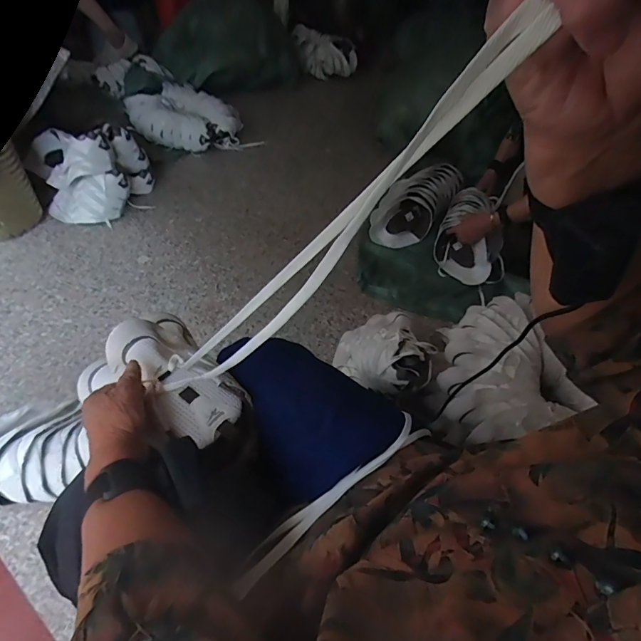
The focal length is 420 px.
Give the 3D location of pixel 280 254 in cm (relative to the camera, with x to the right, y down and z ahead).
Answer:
(-13.4, -22.0, 138.8)

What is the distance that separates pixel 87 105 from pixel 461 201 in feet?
6.044

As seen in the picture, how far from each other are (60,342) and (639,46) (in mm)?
1188

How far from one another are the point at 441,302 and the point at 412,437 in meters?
0.953

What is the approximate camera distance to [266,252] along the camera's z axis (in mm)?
1388

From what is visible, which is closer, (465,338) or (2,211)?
(465,338)

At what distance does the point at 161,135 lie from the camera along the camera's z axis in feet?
5.639

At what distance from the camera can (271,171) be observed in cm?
177.3

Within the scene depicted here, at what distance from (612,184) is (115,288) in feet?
3.960

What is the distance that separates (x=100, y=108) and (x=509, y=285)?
2.041 metres

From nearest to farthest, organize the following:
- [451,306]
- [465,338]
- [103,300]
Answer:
[465,338], [103,300], [451,306]

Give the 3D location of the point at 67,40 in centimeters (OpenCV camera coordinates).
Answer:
(-134.9, -149.3, 221.2)

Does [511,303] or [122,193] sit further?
[122,193]

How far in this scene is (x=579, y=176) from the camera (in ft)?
0.712

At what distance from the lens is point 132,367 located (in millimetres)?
450

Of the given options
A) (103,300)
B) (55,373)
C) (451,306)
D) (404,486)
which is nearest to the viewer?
(404,486)

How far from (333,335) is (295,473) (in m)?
0.730

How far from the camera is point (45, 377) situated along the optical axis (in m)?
0.970

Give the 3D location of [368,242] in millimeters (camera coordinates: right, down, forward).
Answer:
(165, -267, 1422)

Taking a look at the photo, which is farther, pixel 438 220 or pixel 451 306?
pixel 438 220

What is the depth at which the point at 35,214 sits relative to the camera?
4.284ft

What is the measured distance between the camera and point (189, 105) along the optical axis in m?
1.820

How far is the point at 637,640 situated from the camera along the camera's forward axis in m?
0.128
